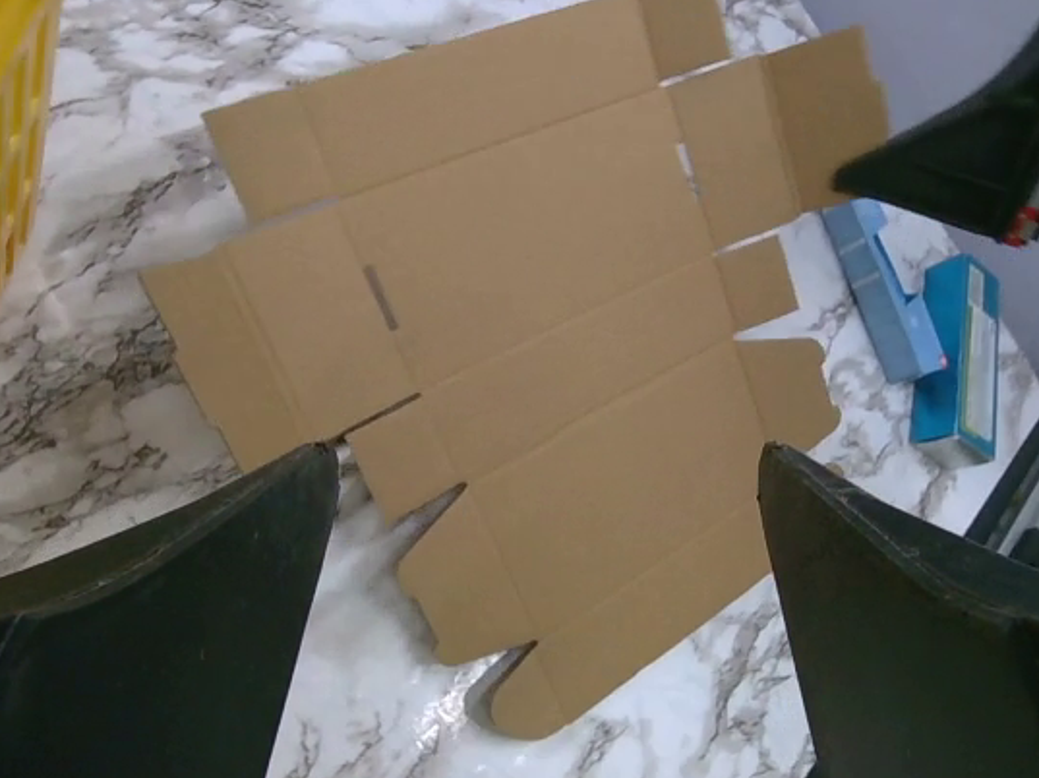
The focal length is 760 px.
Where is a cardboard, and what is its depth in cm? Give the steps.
Pixel: (490, 287)
Edge pixels: (470, 39), (651, 660)
Size in the image = sqrt((651 - 470)^2 + (660 - 39)^2) = 647 px
Real size ≈ 32.1 cm
Distance = focal length * real size / size in the image = 760 * 32.1 / 647 = 37.7 cm
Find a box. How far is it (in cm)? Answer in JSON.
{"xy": [954, 401], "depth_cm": 58.6}
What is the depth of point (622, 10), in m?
0.368
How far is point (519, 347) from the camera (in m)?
0.363
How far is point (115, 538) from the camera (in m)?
0.096
